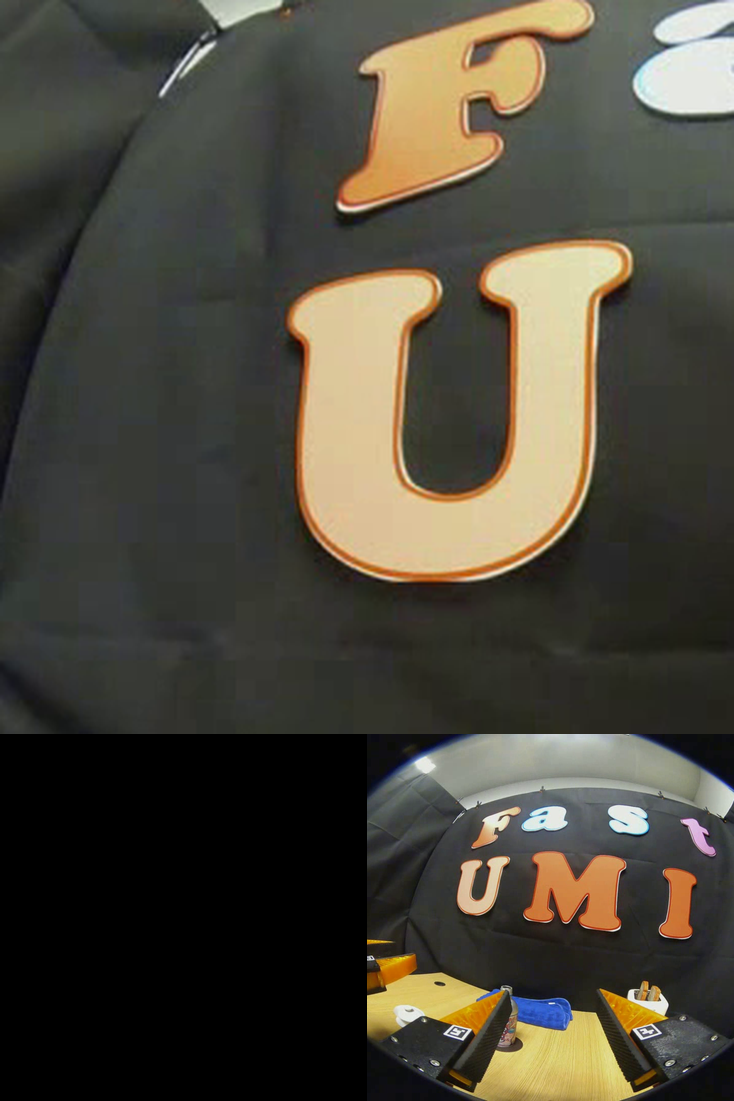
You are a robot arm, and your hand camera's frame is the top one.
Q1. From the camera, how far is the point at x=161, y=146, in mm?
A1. 1000 mm

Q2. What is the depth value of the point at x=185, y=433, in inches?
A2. 31.8 in

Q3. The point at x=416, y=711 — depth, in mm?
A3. 601 mm

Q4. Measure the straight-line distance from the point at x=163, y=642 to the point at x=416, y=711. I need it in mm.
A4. 273 mm

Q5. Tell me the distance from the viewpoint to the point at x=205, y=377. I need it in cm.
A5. 83.7 cm

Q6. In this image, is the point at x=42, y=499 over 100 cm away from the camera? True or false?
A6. False

